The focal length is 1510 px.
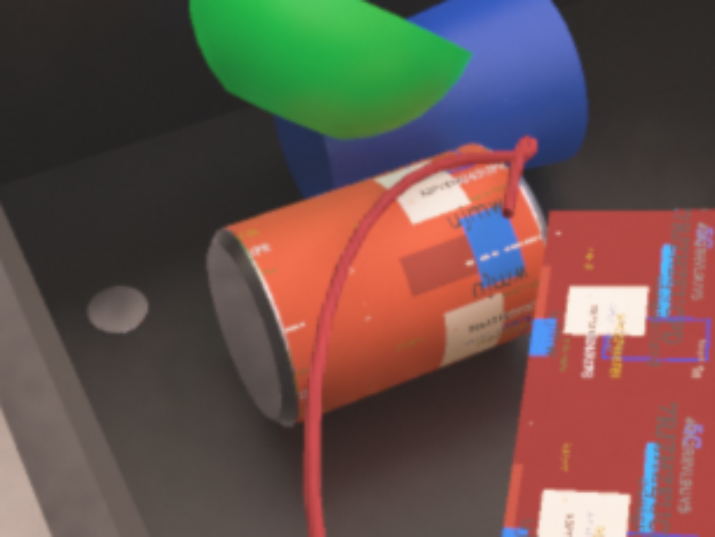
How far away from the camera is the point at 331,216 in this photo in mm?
529

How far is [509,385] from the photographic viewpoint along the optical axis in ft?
1.883

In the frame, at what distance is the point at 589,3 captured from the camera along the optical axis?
728 millimetres

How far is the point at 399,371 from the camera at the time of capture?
0.537 m

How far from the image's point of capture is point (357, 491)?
0.542 meters

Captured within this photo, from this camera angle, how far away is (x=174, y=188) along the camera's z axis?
64.0 cm

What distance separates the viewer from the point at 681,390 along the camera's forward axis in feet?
1.372

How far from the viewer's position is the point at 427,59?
502 mm

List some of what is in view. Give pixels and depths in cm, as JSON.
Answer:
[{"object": "can", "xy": [397, 289], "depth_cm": 52.1}, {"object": "coin", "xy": [118, 310], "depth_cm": 59.3}]
